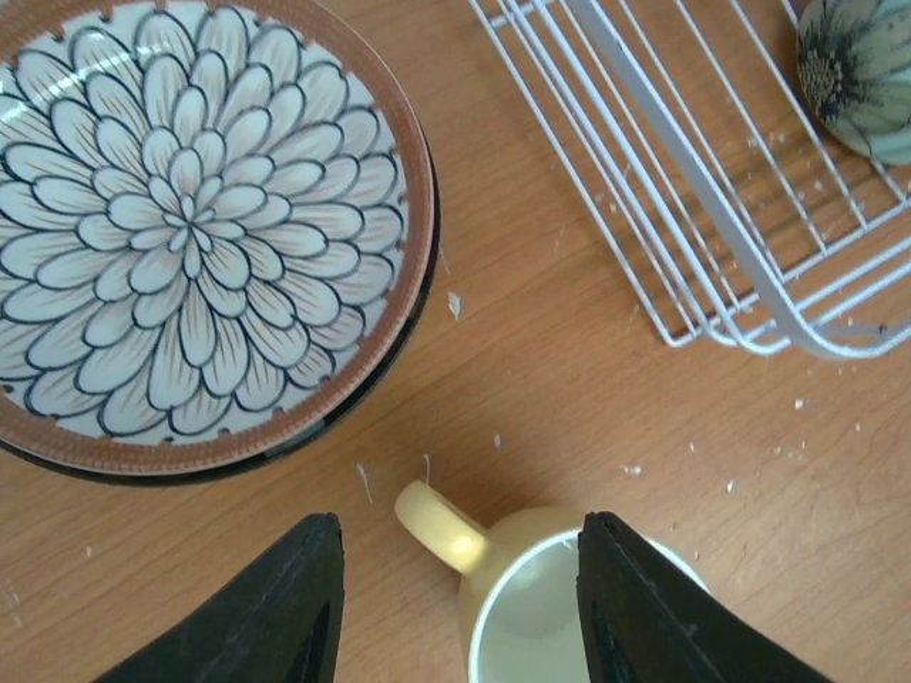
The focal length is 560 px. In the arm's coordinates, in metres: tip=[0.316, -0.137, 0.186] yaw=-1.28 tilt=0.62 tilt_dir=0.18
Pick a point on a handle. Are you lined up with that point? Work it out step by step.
Handle: at (444, 530)
Spot straight below the gripper: (437, 499)
Gap right in the image ≈ 0.002 m
Gap up in the image ≈ -0.009 m
Image right, in the arm's axes = (cos(yaw), sin(yaw)) = (cos(-1.28), sin(-1.28)) = (0.287, -0.958)
Image up, in the arm's axes = (-sin(yaw), cos(yaw)) = (0.958, 0.287)
Move = gap right * image right + gap up * image up = 0.002 * (0.287, -0.958) + (-0.009) * (0.958, 0.287) = (-0.008, -0.004) m
New position = tip + move = (0.316, -0.137) + (-0.008, -0.004) = (0.308, -0.141) m
Length of the move = sqrt((-0.008)^2 + (-0.004)^2) = 0.009 m
Lined up (within 0.02 m)? 0.009 < 0.02, so yes
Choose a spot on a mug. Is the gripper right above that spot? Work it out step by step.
Mug: at (501, 633)
Spot straight below the gripper: (437, 499)
Gap right in the image ≈ 0.033 m
Gap up in the image ≈ -0.070 m
Image right, in the arm's axes = (cos(yaw), sin(yaw)) = (cos(-1.28), sin(-1.28)) = (0.287, -0.958)
Image up, in the arm's axes = (-sin(yaw), cos(yaw)) = (0.958, 0.287)
Move = gap right * image right + gap up * image up = 0.033 * (0.287, -0.958) + (-0.070) * (0.958, 0.287) = (-0.058, -0.052) m
New position = tip + move = (0.316, -0.137) + (-0.058, -0.052) = (0.258, -0.189) m
Length of the move = sqrt((-0.058)^2 + (-0.052)^2) = 0.078 m
Lined up (within 0.02 m)? 0.078 >= 0.02, so no
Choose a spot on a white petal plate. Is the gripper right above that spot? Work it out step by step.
White petal plate: at (219, 202)
Spot straight below the gripper: (437, 499)
Gap right in the image ≈ -0.093 m
Gap up in the image ≈ 0.121 m
Image right, in the arm's axes = (cos(yaw), sin(yaw)) = (cos(-1.28), sin(-1.28)) = (0.287, -0.958)
Image up, in the arm's axes = (-sin(yaw), cos(yaw)) = (0.958, 0.287)
Move = gap right * image right + gap up * image up = -0.093 * (0.287, -0.958) + 0.121 * (0.958, 0.287) = (0.089, 0.124) m
New position = tip + move = (0.316, -0.137) + (0.089, 0.124) = (0.405, -0.013) m
Length of the move = sqrt(0.089^2 + 0.124^2) = 0.153 m
Lined up (within 0.02 m)? 0.153 >= 0.02, so no
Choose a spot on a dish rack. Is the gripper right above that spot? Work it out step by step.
Dish rack: at (675, 96)
Spot straight below the gripper: (437, 499)
Gap right in the image ≈ 0.136 m
Gap up in the image ≈ 0.209 m
Image right, in the arm's axes = (cos(yaw), sin(yaw)) = (cos(-1.28), sin(-1.28)) = (0.287, -0.958)
Image up, in the arm's axes = (-sin(yaw), cos(yaw)) = (0.958, 0.287)
Move = gap right * image right + gap up * image up = 0.136 * (0.287, -0.958) + 0.209 * (0.958, 0.287) = (0.239, -0.070) m
New position = tip + move = (0.316, -0.137) + (0.239, -0.070) = (0.555, -0.207) m
Length of the move = sqrt(0.239^2 + (-0.070)^2) = 0.249 m
Lined up (within 0.02 m)? 0.249 >= 0.02, so no
